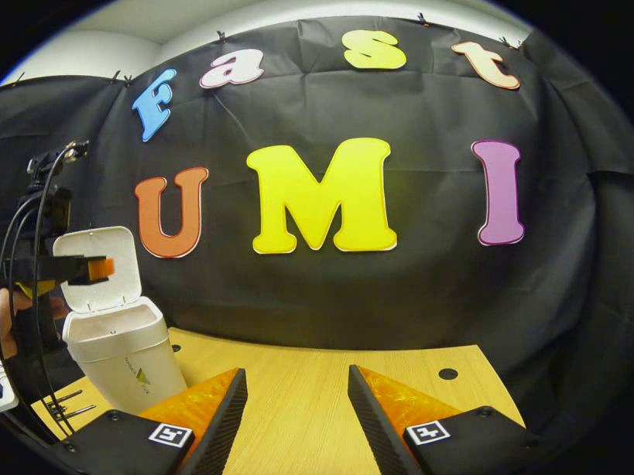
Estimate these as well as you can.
**Using depth, how far is the point at (481, 187) from the point at (376, 340) (cm)? Number only.**
55.3

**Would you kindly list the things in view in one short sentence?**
I can see colourful letters on a black backdrop, a wooden table, a white bin with its lid open, a hand, some cables, and gripper fingers with square markers.

**Measure the straight-line distance from the wooden desktop at (305, 409) to the point at (140, 237). Answer in cm. Number only.**
81.0

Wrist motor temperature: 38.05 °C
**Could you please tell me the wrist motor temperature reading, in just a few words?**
It is 38.05 °C.

**Who's farther from the camera here, the wooden desktop at (305, 409) or the point at (140, 237)?**
point at (140, 237)

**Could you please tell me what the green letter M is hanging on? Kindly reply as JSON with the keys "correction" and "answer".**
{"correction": "The letter M is yellow, not green.", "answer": "It is on a black backdrop."}

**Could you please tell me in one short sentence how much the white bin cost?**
I'm sorry, but I can't tell its price from the photo.

